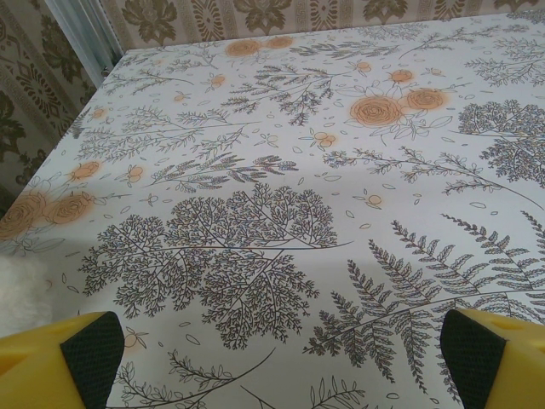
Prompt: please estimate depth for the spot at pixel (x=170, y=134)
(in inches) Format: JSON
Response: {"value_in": 11.0}

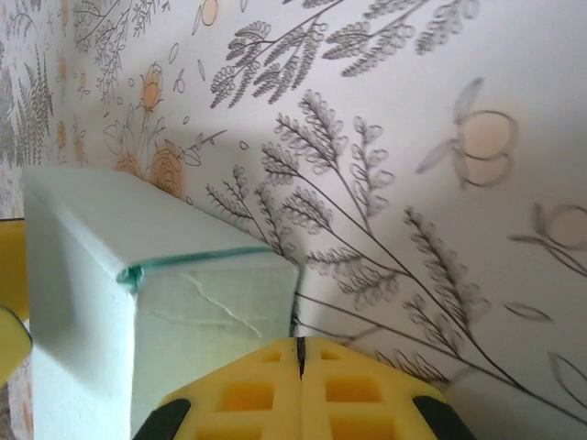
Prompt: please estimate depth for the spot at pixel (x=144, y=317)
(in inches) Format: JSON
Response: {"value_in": 3.0}

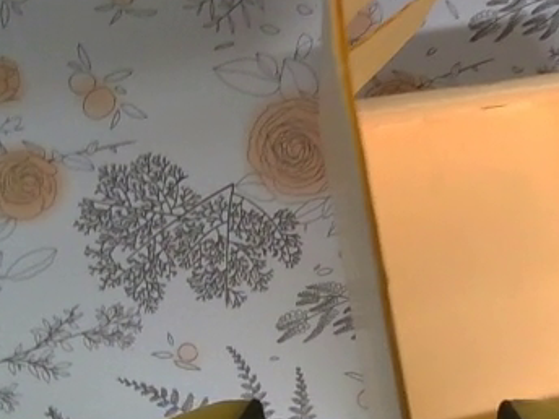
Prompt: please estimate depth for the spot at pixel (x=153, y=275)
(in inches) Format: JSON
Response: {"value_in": 10.0}

